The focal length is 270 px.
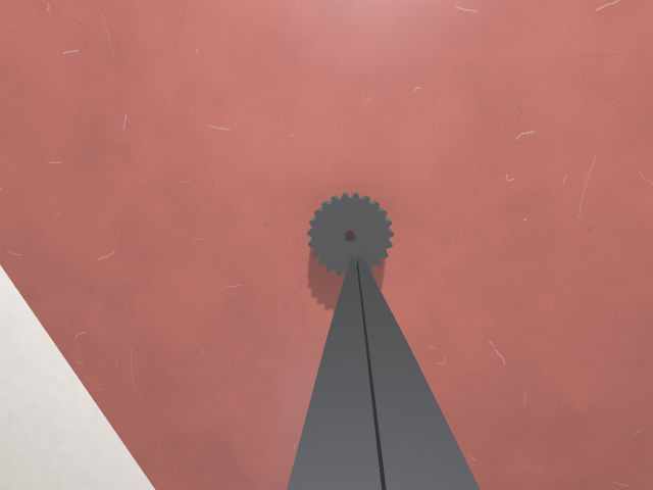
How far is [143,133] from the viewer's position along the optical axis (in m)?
0.195

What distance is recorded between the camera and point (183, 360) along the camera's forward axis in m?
0.233

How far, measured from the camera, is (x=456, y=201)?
0.187 meters

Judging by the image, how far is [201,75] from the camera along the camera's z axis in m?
0.183

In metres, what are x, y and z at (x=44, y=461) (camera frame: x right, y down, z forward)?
(-1.512, 1.162, 1.470)

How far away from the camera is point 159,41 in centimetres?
18.1

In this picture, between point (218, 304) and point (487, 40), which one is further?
point (218, 304)

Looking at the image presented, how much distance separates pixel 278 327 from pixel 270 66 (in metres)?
0.186

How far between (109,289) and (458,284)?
275mm

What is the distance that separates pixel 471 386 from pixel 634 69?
0.232m

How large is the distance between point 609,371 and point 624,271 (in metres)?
0.078

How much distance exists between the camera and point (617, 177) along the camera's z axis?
17.6cm

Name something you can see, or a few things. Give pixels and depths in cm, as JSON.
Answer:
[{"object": "gear", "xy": [350, 219], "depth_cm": 17.3}]

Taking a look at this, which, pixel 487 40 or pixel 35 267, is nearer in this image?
pixel 487 40

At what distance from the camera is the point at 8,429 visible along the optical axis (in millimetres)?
1441

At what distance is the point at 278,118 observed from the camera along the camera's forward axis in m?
0.185

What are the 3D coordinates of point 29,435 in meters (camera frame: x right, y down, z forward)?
(-1.559, 0.997, 1.438)

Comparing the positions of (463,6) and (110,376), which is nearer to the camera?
(463,6)
